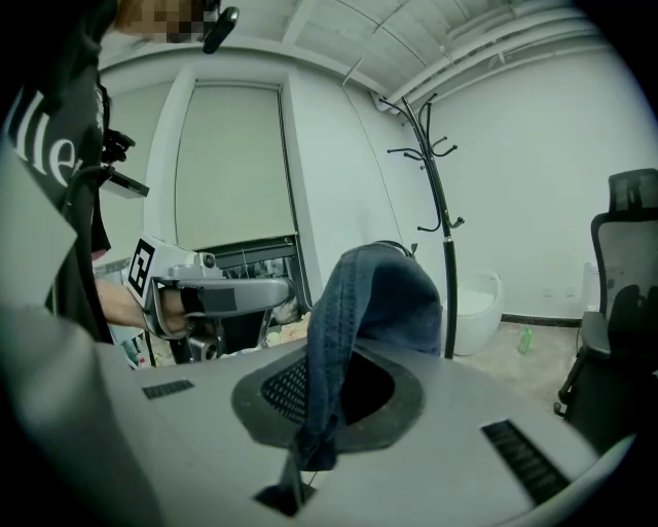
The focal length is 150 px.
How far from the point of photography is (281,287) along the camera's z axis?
0.471ft

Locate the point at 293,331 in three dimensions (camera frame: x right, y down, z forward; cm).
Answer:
(-24.8, 48.1, 97.6)

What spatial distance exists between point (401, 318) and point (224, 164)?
1.245 metres

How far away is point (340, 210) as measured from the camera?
1.005 meters

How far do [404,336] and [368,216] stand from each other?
1113mm

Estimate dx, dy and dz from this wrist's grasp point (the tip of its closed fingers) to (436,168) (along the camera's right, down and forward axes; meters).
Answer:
(0.488, -0.471, 0.457)

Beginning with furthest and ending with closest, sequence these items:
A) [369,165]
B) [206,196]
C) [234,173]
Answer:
[369,165], [234,173], [206,196]

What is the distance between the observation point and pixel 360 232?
1.081m

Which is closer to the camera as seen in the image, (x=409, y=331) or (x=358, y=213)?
(x=409, y=331)

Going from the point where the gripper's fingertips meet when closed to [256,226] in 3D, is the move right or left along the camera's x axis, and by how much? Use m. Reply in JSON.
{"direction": "left", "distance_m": 0.469}

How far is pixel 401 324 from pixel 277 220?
102.9cm

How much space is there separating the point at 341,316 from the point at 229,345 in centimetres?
18.5

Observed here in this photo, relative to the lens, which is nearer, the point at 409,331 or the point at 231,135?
the point at 409,331

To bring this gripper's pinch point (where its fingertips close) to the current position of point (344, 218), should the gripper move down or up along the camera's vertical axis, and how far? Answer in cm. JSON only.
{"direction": "up", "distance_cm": 33.3}

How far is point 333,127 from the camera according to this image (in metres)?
1.011

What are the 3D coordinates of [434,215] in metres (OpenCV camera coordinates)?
(1.292, -0.558, 1.683)

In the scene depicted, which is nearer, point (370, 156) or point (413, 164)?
point (370, 156)

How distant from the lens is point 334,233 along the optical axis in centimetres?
97.3

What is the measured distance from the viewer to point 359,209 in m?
1.085

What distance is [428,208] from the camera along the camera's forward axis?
5.285 feet

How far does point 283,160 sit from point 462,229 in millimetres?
1849

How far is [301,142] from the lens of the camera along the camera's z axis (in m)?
0.880

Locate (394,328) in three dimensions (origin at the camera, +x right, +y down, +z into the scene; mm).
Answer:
(49, 53, 109)

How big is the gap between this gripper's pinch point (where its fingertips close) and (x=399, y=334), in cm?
6.0

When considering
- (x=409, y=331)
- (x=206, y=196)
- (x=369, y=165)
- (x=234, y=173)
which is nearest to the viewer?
(x=409, y=331)

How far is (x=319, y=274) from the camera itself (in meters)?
0.926

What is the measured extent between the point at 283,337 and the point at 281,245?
620 millimetres
